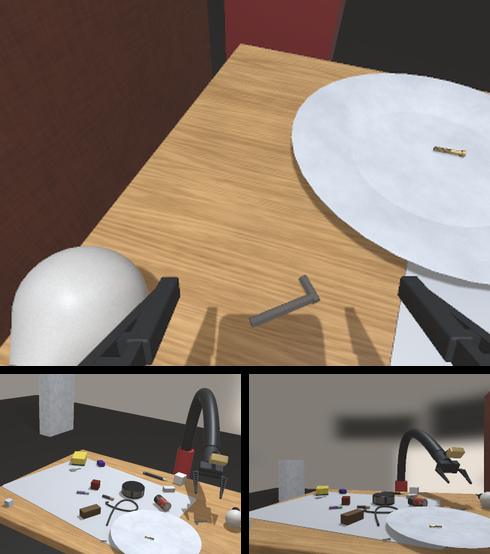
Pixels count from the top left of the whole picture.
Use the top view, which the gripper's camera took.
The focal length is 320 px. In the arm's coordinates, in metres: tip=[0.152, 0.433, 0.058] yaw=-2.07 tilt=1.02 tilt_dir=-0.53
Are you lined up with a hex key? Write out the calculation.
Hex key: at (288, 306)
Where the gripper would land if lowered vertically: (270, 357)
Error right in the picture ~ 0.011 m
Error up in the picture ~ 0.028 m
Picture right, in the arm's axes = (cos(yaw), sin(yaw)) = (cos(-2.07), sin(-2.07)) = (-0.479, -0.878)
Picture up, in the arm's axes = (-sin(yaw), cos(yaw)) = (0.878, -0.479)
Move = error right * picture right + error up * picture up = 0.011 * (-0.479, -0.878) + 0.028 * (0.878, -0.479) = (0.019, -0.023) m
Target = tip + move = (0.152, 0.433) + (0.019, -0.023) = (0.171, 0.410) m
Distance to move = sqrt(0.019**2 + (-0.023)**2) = 0.030 m
Lined up (within 0.02 m)? 0.030 >= 0.02, so no
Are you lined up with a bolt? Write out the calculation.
Bolt: at (451, 151)
Where the gripper would land if lowered vertically: (270, 357)
Error right in the picture ~ 0.165 m
Error up in the picture ~ 0.174 m
Picture right, in the arm's axes = (cos(yaw), sin(yaw)) = (cos(-2.07), sin(-2.07)) = (-0.479, -0.878)
Picture up, in the arm's axes = (-sin(yaw), cos(yaw)) = (0.878, -0.479)
Move = error right * picture right + error up * picture up = 0.165 * (-0.479, -0.878) + 0.174 * (0.878, -0.479) = (0.074, -0.228) m
Target = tip + move = (0.152, 0.433) + (0.074, -0.228) = (0.226, 0.205) m
Distance to move = sqrt(0.074**2 + (-0.228)**2) = 0.240 m
Lined up (within 0.02 m)? 0.240 >= 0.02, so no
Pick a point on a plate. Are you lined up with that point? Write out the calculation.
Plate: at (445, 198)
Where the gripper would land if lowered vertically: (270, 357)
Error right in the picture ~ 0.142 m
Error up in the picture ~ 0.120 m
Picture right, in the arm's axes = (cos(yaw), sin(yaw)) = (cos(-2.07), sin(-2.07)) = (-0.479, -0.878)
Picture up, in the arm's axes = (-sin(yaw), cos(yaw)) = (0.878, -0.479)
Move = error right * picture right + error up * picture up = 0.142 * (-0.479, -0.878) + 0.120 * (0.878, -0.479) = (0.037, -0.182) m
Target = tip + move = (0.152, 0.433) + (0.037, -0.182) = (0.189, 0.251) m
Distance to move = sqrt(0.037**2 + (-0.182)**2) = 0.186 m
Lined up (within 0.02 m)? 0.186 >= 0.02, so no
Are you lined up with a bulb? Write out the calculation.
Bulb: at (58, 329)
Where the gripper would land if lowered vertically: (270, 357)
Error right in the picture ~ -0.089 m
Error up in the picture ~ -0.003 m
Picture right, in the arm's axes = (cos(yaw), sin(yaw)) = (cos(-2.07), sin(-2.07)) = (-0.479, -0.878)
Picture up, in the arm's axes = (-sin(yaw), cos(yaw)) = (0.878, -0.479)
Move = error right * picture right + error up * picture up = -0.089 * (-0.479, -0.878) + (-0.003) * (0.878, -0.479) = (0.040, 0.080) m
Target = tip + move = (0.152, 0.433) + (0.040, 0.080) = (0.192, 0.513) m
Distance to move = sqrt(0.040**2 + 0.080**2) = 0.089 m
Lined up (within 0.02 m)? 0.089 >= 0.02, so no
